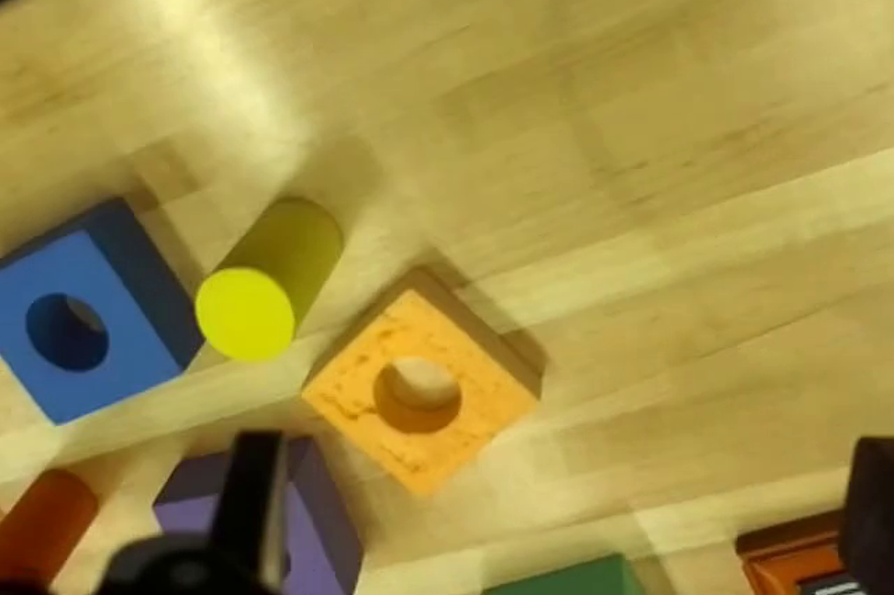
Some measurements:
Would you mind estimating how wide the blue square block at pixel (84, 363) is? A gripper closing on the blue square block at pixel (84, 363) needs an opening of about 8.2 cm.
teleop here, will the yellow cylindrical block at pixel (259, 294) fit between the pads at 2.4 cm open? nope
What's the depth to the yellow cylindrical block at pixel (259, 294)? The yellow cylindrical block at pixel (259, 294) appears at a camera distance of 36.8 cm.
